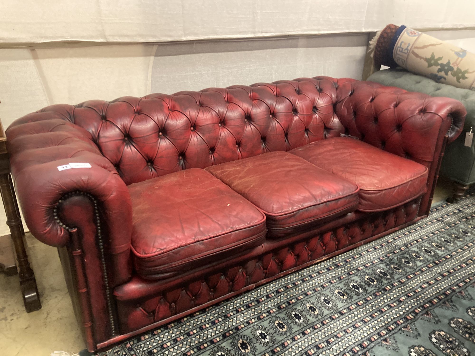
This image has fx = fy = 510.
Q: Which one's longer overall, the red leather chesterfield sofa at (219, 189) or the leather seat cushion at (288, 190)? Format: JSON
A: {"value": "red leather chesterfield sofa"}
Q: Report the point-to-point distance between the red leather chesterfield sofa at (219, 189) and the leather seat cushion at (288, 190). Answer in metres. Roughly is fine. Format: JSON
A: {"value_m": 0.3}
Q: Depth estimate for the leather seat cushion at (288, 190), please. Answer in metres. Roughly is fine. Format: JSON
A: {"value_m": 2.1}
